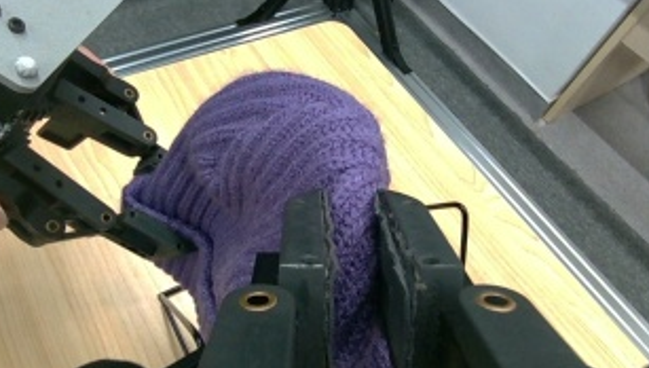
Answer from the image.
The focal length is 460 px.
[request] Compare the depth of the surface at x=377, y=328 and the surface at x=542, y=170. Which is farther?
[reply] the surface at x=542, y=170
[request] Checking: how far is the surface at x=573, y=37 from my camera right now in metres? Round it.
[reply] 1.3 meters
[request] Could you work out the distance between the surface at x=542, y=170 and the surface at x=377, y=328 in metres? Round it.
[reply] 1.4 meters
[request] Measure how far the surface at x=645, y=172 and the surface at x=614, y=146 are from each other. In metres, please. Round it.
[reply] 0.1 meters
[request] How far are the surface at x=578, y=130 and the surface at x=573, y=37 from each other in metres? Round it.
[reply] 0.3 meters
